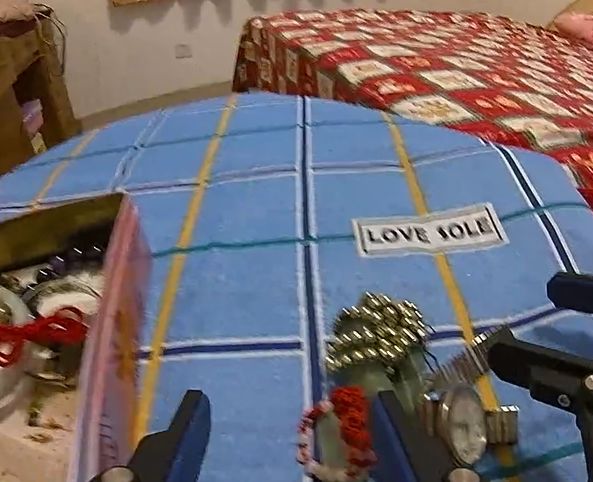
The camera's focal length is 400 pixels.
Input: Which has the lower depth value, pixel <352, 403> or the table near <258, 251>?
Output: Pixel <352, 403>.
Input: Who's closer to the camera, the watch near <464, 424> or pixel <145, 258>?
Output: The watch near <464, 424>.
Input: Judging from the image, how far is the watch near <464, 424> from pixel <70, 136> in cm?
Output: 215.3 cm.
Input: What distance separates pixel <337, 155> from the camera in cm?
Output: 31.9 cm.
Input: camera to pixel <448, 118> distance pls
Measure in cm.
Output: 43.3 cm.
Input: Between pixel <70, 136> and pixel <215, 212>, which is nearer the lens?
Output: Pixel <215, 212>.
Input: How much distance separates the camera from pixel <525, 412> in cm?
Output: 14.3 cm.
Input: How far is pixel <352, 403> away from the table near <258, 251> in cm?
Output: 12.6 cm.
